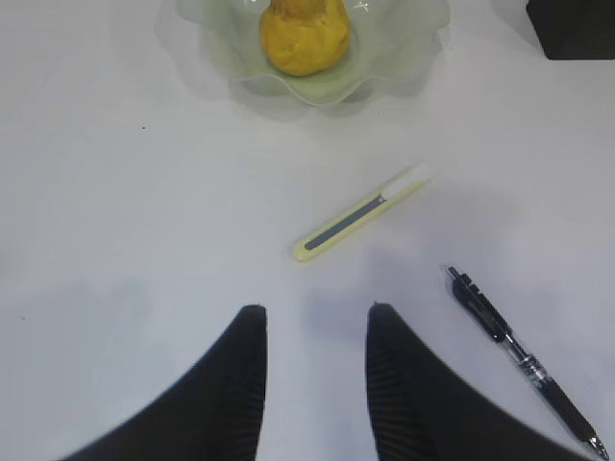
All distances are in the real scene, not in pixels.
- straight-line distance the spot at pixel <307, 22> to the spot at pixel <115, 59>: 17 cm
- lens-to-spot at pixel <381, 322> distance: 11 cm
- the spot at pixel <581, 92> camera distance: 43 cm
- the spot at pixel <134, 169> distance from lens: 36 cm
